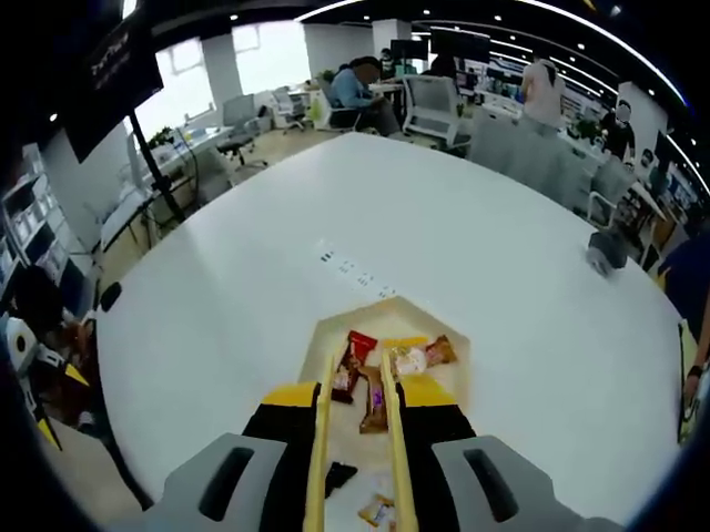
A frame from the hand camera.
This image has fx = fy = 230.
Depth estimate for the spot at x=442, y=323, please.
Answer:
Around 27.6 cm
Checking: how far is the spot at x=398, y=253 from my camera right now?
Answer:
Around 40.3 cm
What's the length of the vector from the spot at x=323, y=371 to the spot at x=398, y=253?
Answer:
Around 23.5 cm
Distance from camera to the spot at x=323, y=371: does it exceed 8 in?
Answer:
Yes
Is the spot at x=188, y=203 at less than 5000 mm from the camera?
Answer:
Yes
